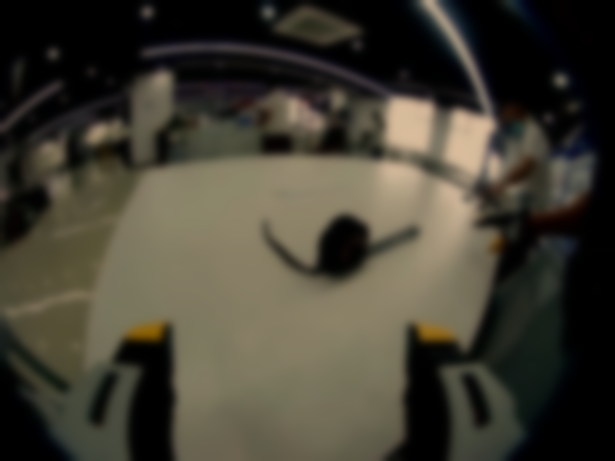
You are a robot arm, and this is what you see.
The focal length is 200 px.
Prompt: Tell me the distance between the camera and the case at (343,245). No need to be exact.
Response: ~0.3 m.

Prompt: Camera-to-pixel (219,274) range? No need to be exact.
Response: ~0.3 m.

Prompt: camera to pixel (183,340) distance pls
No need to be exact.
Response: ~0.2 m.

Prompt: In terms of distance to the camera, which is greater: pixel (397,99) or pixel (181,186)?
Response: Pixel (397,99).

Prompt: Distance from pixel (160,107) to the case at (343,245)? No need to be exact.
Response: ~6.3 m.

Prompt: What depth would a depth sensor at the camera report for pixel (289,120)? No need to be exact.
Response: ~2.8 m.

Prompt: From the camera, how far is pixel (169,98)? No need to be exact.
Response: ~3.8 m.

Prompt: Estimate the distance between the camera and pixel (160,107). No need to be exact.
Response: ~3.8 m.

